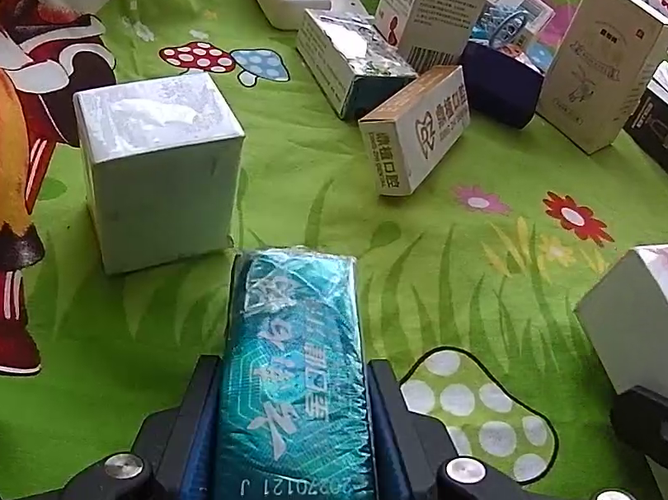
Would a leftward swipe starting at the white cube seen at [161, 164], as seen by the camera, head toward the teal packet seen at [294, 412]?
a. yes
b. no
b
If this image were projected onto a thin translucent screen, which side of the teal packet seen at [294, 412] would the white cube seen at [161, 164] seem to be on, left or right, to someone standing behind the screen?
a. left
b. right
b
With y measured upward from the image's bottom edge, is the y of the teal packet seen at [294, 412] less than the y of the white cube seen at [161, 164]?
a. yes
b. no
a
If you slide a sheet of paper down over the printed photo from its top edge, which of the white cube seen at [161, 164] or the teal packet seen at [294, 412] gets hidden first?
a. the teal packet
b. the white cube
b
